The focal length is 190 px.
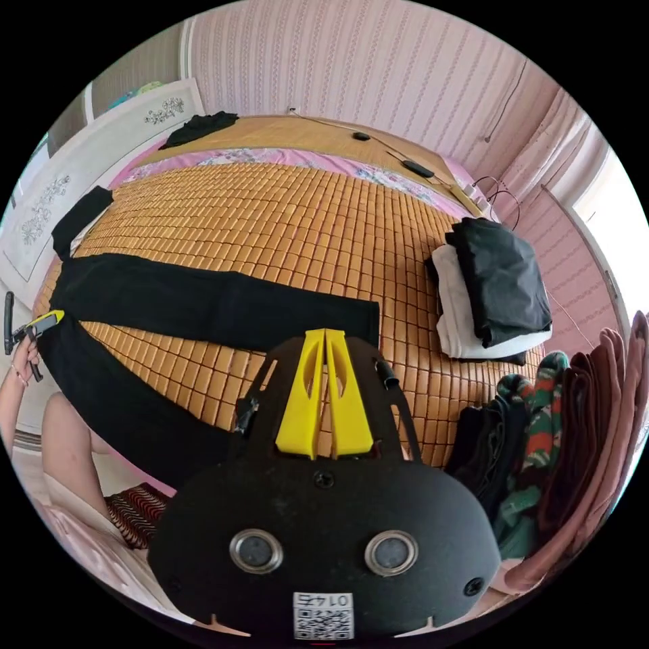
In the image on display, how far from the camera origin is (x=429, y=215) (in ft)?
1.604

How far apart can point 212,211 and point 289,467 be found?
0.564 metres

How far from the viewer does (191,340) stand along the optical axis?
0.272 m

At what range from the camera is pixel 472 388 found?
30.2 centimetres

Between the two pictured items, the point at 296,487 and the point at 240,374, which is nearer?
the point at 296,487

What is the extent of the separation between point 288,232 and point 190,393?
36.1 centimetres

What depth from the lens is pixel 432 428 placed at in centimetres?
27.0

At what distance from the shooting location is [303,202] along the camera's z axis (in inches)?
16.58

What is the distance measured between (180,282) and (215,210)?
0.770 feet

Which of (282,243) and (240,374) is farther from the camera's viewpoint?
(282,243)

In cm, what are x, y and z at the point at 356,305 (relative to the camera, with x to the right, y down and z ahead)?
(5.3, -4.4, 32.7)

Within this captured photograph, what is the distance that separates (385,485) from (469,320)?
340 mm

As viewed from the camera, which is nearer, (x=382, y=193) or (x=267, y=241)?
(x=267, y=241)

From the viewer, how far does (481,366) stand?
327 millimetres

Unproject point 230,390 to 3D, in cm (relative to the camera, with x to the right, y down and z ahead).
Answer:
(-14.3, 8.8, 25.6)

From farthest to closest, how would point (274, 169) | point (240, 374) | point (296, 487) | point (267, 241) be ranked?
point (274, 169), point (267, 241), point (240, 374), point (296, 487)

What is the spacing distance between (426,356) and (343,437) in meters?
0.309

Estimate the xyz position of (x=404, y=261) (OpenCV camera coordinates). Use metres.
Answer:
(0.176, -0.155, 0.390)

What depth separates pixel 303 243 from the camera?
0.371 m

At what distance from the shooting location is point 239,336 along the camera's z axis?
0.914 feet

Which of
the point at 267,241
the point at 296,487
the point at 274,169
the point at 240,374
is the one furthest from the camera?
the point at 274,169

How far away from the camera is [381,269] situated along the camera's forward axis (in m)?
0.372

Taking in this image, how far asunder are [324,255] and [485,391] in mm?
442
